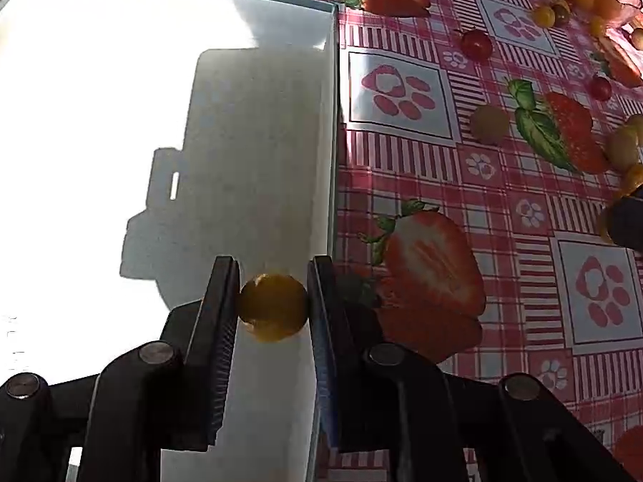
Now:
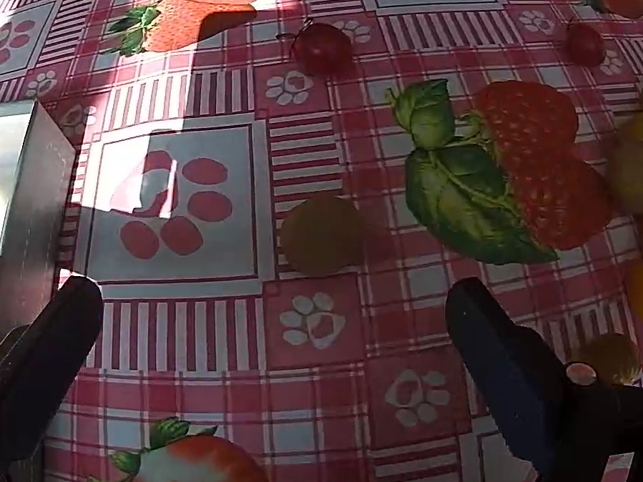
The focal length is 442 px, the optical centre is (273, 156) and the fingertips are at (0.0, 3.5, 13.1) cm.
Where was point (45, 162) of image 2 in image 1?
[334, 45]
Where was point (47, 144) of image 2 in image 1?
[336, 35]
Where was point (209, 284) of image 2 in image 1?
[428, 136]
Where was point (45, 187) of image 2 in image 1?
[333, 61]
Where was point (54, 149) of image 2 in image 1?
[334, 40]
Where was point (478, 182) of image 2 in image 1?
[548, 131]
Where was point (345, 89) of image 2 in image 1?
[483, 69]
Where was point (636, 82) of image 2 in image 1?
[623, 117]
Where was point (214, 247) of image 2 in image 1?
[428, 120]
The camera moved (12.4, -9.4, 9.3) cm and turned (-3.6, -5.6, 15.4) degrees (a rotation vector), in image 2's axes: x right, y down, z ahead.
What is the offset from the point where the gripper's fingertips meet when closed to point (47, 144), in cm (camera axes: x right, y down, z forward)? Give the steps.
Same point in image 1: (336, 35)
Lens distortion: too large to triangulate
Depth ≈ 15.2 cm
Right of the camera ≈ -8.6 cm
Down from the camera ≈ -0.5 cm
From the fingertips = (right, down, depth) − fingertips = (-8.6, -0.5, 15.2) − (0.0, 3.5, 13.1) = (-8.6, -4.0, 2.1) cm
Between the fingers? no
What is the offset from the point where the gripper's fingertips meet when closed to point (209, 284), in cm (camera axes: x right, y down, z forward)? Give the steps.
Same point in image 1: (428, 136)
Lens distortion: small
Corrected for the turn = (428, 136) rotated by (3.6, 5.6, -15.4) degrees = (464, 59)
Parallax in x = 464 − 209 = 255 px
Pixels from centre = 464 − 273 = 191 px
Depth = (focal length × move right − pixels from centre × move ahead) ÷ parallax = (442 × 12.4 − 191 × 9.3) ÷ 255 = (5480.8 − 1776.3) ÷ 255 = 3704.5 ÷ 255 = 14.5 cm
Right of the camera = (x − centre x) × depth ÷ focal length = (209 − 273) × 14.5 ÷ 442 = -2.1 cm
Down from the camera = (y − centre y) × depth ÷ focal length = (284 − 156) × 14.5 ÷ 442 = 4.2 cm
From the fingertips = (right, down, depth) − fingertips = (-2.1, 4.2, 14.5) − (0.0, 3.5, 13.1) = (-2.1, 0.7, 1.4) cm
Between the fingers? maybe
